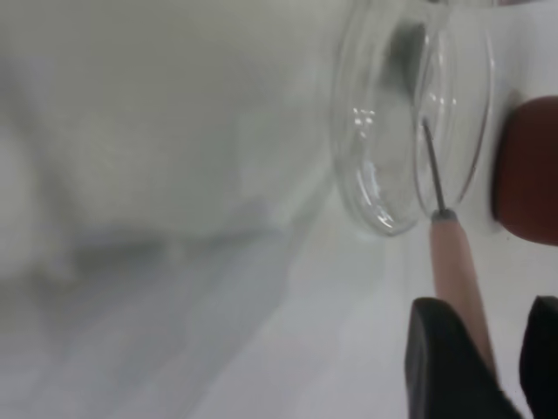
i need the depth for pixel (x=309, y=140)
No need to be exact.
Approximately 6 inches.
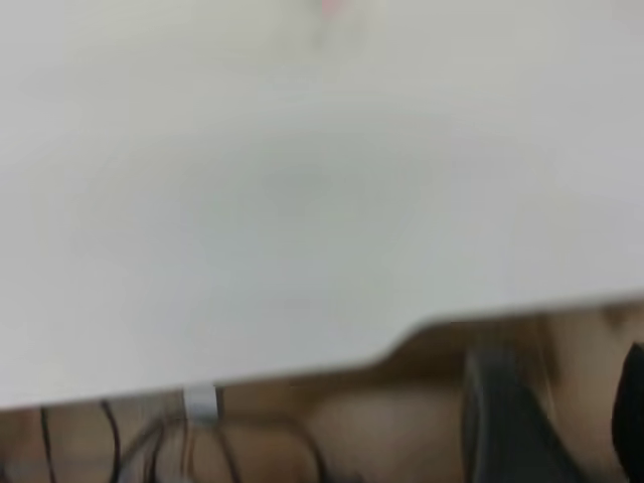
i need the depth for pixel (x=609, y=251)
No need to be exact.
Approximately 18 inches.
